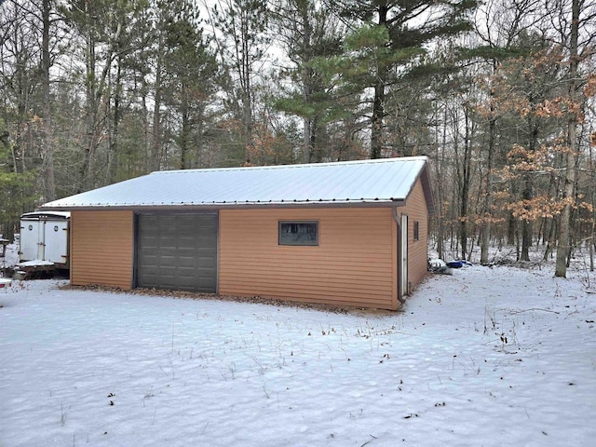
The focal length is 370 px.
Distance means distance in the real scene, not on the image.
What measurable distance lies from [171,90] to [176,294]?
44.3 feet

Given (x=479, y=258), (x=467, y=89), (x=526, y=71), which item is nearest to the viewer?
(x=526, y=71)

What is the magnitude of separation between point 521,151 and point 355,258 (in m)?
7.60

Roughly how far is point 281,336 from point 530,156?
9.75 meters

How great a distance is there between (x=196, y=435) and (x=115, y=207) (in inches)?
331

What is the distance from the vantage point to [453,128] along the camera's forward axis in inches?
862

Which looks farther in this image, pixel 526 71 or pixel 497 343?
pixel 526 71

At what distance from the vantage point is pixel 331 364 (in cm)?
499

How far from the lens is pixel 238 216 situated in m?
9.76

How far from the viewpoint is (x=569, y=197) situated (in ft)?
37.9

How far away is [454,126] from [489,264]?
29.6 feet

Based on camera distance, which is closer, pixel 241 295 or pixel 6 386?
pixel 6 386

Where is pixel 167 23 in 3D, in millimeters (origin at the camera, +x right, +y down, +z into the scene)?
(-6490, -9909, 18547)

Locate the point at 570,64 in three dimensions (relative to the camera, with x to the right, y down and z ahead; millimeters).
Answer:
(7689, -4482, 10555)

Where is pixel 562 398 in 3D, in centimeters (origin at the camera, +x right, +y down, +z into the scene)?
(262, 172, 369)

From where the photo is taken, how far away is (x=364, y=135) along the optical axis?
2042cm

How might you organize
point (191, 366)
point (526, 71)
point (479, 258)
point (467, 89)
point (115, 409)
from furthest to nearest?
point (479, 258) > point (467, 89) > point (526, 71) > point (191, 366) > point (115, 409)

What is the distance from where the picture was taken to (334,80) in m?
14.6

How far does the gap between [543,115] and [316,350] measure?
22.5 feet

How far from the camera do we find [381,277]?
830 centimetres

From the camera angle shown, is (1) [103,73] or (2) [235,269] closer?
(2) [235,269]

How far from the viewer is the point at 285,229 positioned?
928 cm

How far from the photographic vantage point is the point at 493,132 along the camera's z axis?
16.1 metres
